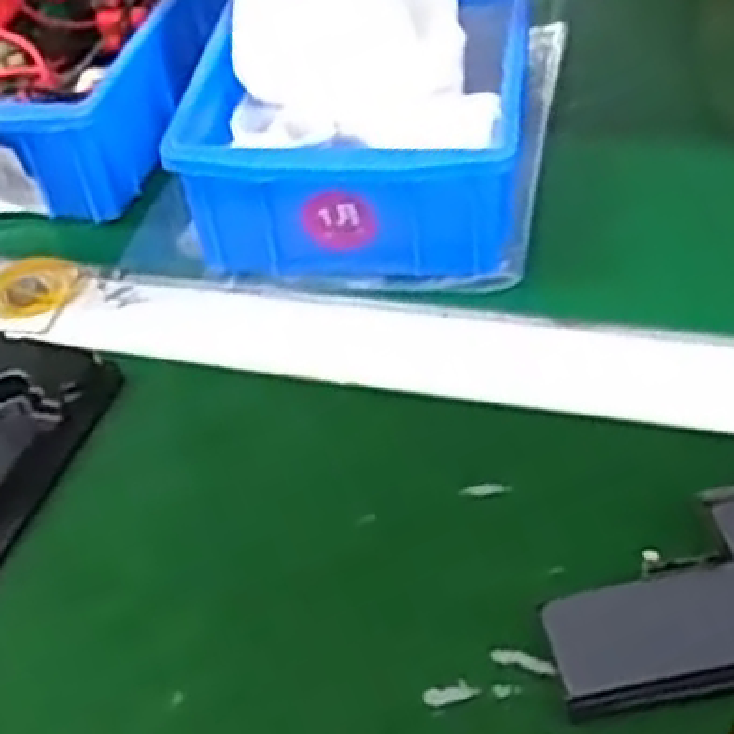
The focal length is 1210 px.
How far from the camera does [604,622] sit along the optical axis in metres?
0.351

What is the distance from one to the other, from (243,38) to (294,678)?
0.899 feet

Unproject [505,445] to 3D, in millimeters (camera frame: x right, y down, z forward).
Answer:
(47, 27, 417)

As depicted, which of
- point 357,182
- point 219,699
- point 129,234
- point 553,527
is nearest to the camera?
point 219,699

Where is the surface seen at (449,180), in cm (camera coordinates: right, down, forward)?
(3.0, -6.8, 44.2)

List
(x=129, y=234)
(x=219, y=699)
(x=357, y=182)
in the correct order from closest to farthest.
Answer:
(x=219, y=699) < (x=357, y=182) < (x=129, y=234)

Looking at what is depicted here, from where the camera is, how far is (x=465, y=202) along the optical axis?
17.68 inches

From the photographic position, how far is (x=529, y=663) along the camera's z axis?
0.358m

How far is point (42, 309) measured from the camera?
0.491m

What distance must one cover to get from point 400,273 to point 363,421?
0.078 meters

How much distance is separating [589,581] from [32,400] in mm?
206

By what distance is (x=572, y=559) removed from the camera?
0.378 m

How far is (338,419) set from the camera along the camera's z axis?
43.0 centimetres

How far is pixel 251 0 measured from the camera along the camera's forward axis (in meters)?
0.507

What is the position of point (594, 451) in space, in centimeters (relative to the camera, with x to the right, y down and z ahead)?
(7.6, 2.8, 41.0)

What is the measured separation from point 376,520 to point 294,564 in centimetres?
3.2

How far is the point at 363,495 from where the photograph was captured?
0.405 metres

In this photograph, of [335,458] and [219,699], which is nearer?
[219,699]

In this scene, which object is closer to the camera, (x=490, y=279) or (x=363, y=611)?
(x=363, y=611)

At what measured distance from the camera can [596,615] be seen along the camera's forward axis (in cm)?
35.2

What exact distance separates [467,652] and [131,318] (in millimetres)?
201

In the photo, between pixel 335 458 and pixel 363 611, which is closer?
pixel 363 611

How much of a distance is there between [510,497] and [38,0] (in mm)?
368
